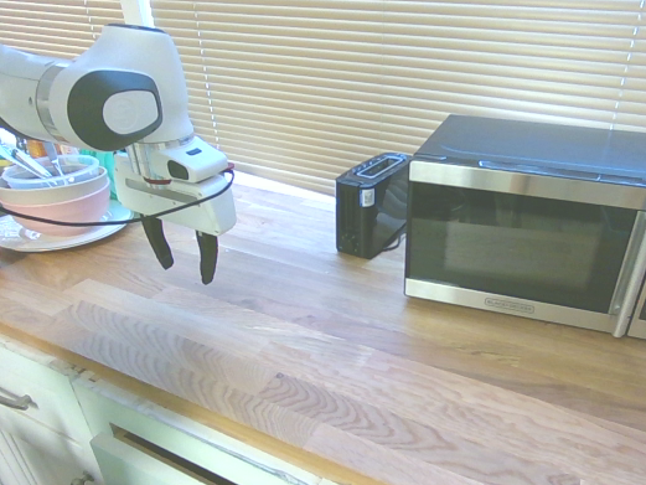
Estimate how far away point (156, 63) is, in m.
0.572
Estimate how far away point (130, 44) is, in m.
0.549
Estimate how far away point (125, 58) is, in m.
0.542
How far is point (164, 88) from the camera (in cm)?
58.8
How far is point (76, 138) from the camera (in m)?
0.523
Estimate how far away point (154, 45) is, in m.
0.566
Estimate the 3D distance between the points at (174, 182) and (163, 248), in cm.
15.8
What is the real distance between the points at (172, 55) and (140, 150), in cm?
12.3
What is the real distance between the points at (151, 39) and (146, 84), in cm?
5.9
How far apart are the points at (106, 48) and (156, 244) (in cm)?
29.7
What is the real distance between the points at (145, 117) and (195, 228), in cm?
17.7
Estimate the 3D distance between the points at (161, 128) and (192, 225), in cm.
13.4
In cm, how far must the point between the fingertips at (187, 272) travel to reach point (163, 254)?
4.6
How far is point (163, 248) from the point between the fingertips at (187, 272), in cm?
5.1
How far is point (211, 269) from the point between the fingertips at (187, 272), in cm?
5.5
